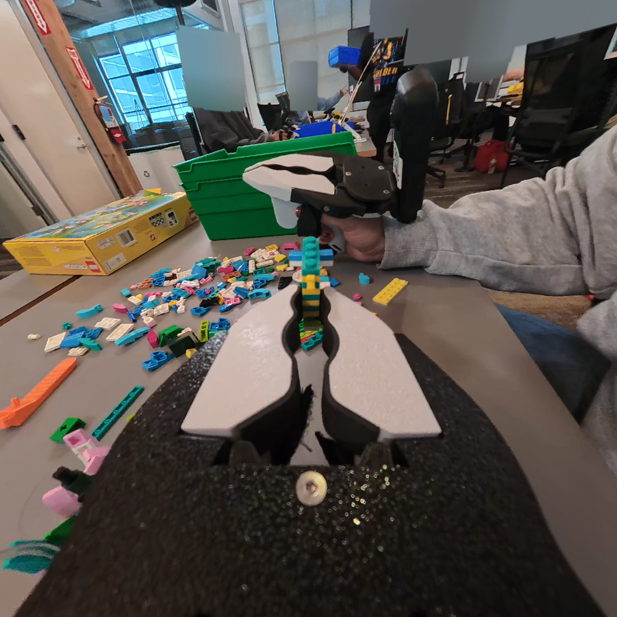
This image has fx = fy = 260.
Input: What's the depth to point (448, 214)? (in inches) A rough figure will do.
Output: about 11 inches
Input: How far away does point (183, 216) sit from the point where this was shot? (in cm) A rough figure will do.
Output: about 56 centimeters
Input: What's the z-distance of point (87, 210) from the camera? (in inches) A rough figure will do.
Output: about 151 inches
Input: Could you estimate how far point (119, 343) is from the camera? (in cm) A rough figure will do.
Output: about 26 centimeters
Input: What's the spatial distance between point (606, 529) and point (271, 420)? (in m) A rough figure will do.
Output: about 0.17 meters
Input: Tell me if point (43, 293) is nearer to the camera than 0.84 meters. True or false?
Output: true
